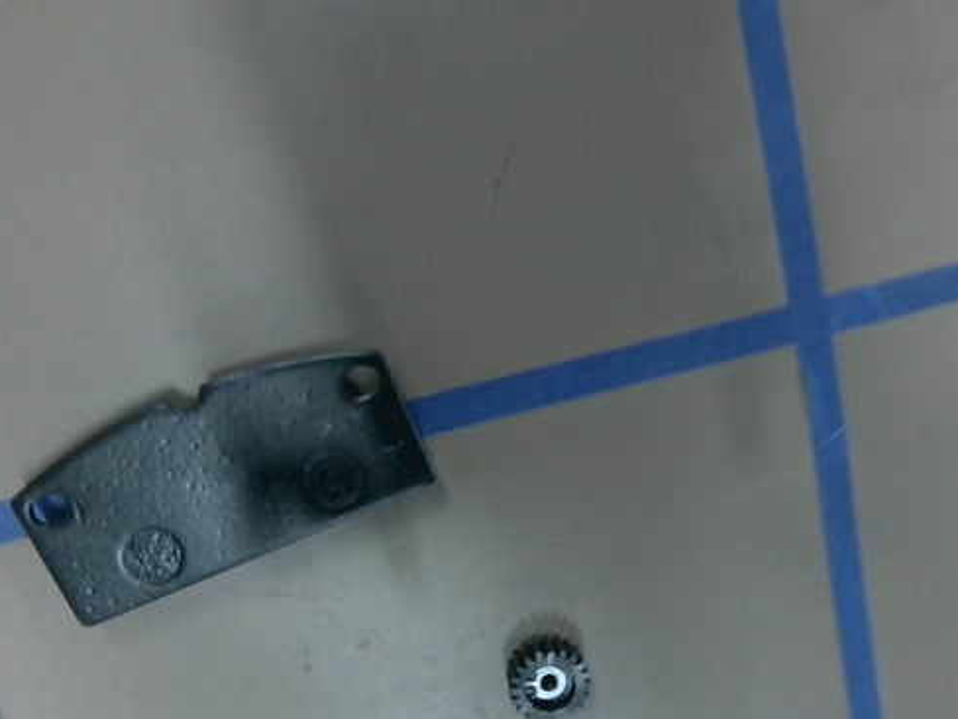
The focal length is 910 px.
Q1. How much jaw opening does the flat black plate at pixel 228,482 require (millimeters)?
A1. The flat black plate at pixel 228,482: about 41 mm.

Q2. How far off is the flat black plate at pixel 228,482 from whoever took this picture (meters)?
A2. Looks like 0.215 m.

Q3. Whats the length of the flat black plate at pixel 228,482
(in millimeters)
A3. I'd put the flat black plate at pixel 228,482 at 91 mm.

